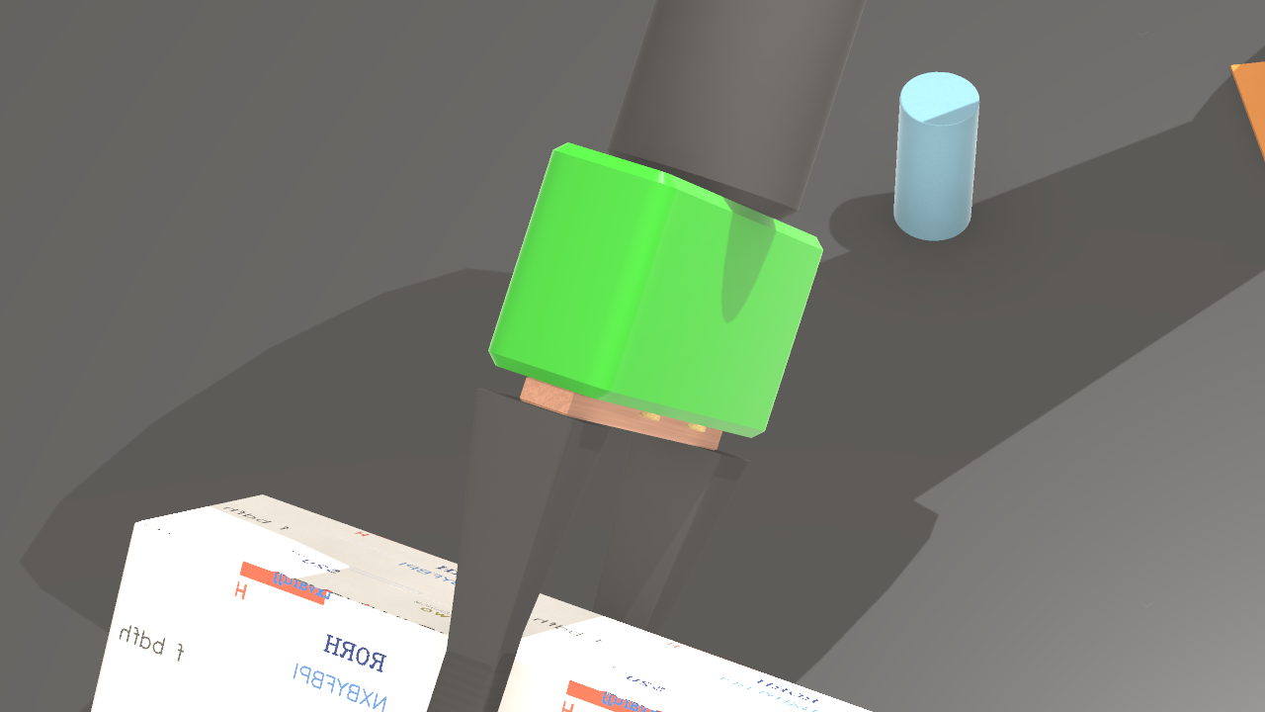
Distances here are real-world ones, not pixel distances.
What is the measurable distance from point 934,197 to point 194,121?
0.849 feet

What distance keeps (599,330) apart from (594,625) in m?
0.104

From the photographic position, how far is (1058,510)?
3.935 feet

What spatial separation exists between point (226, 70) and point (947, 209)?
0.261 m

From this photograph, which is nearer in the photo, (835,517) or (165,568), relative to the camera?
(165,568)

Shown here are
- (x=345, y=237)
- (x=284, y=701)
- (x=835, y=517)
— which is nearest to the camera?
(x=284, y=701)

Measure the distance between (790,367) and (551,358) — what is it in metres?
0.363

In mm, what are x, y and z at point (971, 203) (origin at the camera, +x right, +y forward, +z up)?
(113, 1284, 51)

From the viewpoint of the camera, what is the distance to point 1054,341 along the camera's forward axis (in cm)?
124.9

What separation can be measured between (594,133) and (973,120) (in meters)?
0.142

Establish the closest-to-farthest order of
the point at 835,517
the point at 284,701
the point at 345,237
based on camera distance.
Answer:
the point at 284,701, the point at 835,517, the point at 345,237

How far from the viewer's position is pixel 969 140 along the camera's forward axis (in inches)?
49.33

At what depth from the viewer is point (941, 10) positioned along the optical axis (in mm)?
1360

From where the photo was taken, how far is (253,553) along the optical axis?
0.943 metres

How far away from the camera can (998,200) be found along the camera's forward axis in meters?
1.294

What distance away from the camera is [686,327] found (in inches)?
36.12

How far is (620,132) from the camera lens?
93.4 centimetres

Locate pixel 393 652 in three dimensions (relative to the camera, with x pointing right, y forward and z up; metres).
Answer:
(-0.057, 0.919, -0.071)

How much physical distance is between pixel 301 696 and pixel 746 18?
19.5 centimetres

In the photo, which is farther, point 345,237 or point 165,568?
point 345,237

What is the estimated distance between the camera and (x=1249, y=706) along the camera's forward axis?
114.6 centimetres

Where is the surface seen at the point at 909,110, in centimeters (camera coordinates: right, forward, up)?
(9.0, 124.7, 8.0)
